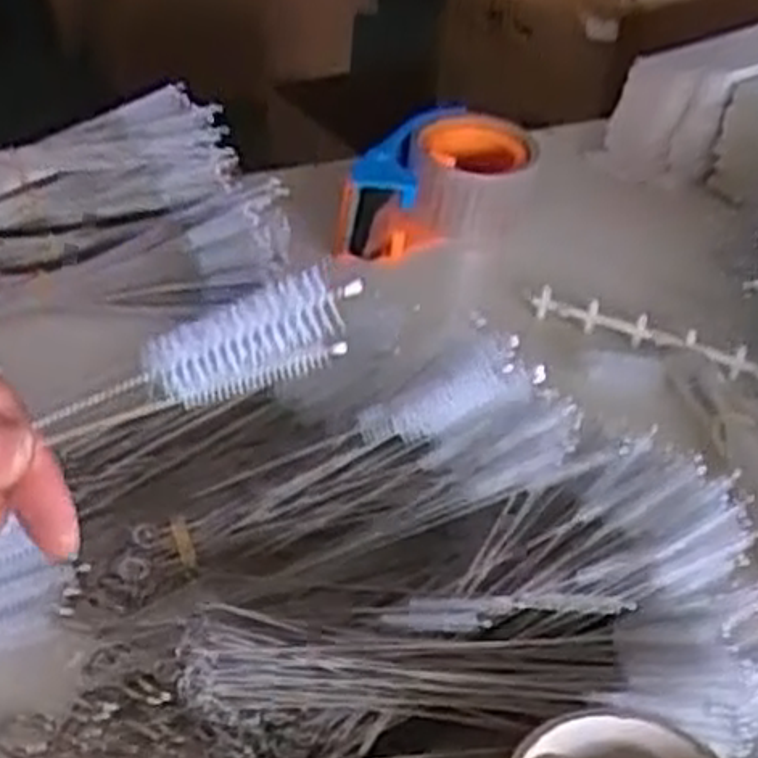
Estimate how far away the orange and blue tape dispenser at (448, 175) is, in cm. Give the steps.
Endpoints: (339, 208), (537, 158)
Real size: about 14.1 cm
Apparent size = sqrt((537 - 339)^2 + (208 - 158)^2) = 204 px
Focal length: about 1190 px
Distance = focal length * real size / apparent size = 1190 * 14.1 / 204 = 82.2 cm
